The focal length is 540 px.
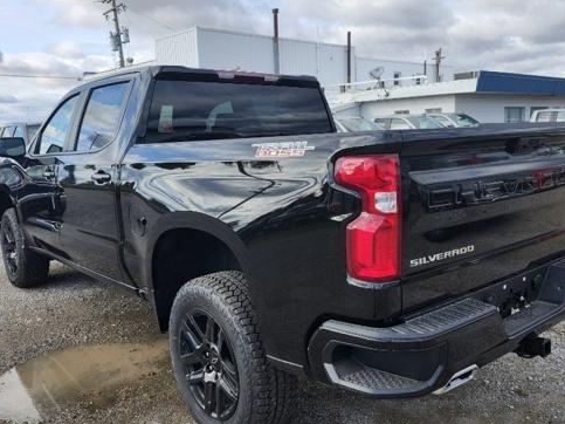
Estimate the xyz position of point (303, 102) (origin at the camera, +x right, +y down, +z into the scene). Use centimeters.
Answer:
(16, -83, 407)

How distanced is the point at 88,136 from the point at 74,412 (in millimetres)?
1861

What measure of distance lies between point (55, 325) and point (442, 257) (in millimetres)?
3488

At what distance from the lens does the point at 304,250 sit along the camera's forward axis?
2092mm

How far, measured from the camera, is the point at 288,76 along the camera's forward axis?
3.94 metres

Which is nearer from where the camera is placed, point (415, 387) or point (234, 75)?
point (415, 387)

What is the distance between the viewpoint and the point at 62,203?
407 centimetres

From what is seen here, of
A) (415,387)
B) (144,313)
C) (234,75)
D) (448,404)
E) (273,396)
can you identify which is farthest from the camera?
(144,313)

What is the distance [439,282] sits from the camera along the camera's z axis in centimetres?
211

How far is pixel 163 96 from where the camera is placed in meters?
3.37

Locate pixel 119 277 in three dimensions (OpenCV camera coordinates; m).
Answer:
(-1.07, 0.43, 3.54)

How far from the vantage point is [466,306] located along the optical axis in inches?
84.6

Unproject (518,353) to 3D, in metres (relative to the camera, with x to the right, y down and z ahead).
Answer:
(1.13, 0.67, 2.56)

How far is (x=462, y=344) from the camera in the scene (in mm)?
2005

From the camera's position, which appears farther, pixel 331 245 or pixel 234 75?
pixel 234 75

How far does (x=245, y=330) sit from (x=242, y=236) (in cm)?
43

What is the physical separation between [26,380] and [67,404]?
1.73 ft

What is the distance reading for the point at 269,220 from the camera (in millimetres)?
2209

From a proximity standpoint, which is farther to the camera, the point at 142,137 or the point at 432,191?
the point at 142,137

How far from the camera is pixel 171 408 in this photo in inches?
122

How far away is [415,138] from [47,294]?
442cm

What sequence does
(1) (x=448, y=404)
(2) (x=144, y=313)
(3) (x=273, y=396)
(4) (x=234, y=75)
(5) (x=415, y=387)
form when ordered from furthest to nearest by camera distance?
1. (2) (x=144, y=313)
2. (4) (x=234, y=75)
3. (1) (x=448, y=404)
4. (3) (x=273, y=396)
5. (5) (x=415, y=387)

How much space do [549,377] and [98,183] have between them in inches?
121
